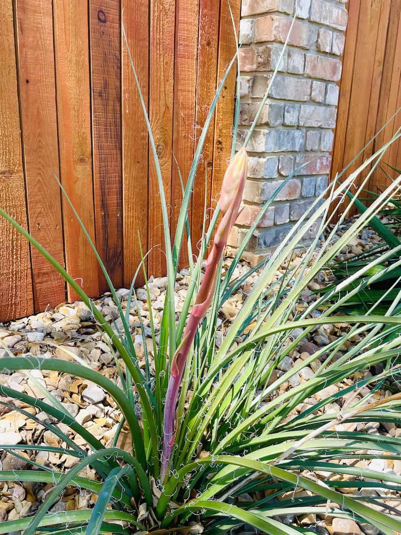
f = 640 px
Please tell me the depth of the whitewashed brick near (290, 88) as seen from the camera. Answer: 6.1 ft
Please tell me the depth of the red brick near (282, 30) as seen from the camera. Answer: 5.8 ft
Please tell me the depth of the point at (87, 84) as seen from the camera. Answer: 5.0 ft
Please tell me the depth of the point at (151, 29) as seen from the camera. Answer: 5.3 ft
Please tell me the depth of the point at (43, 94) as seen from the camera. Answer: 4.8 ft
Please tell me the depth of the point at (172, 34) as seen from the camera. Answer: 5.4 ft
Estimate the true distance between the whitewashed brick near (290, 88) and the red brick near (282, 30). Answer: 0.5 ft
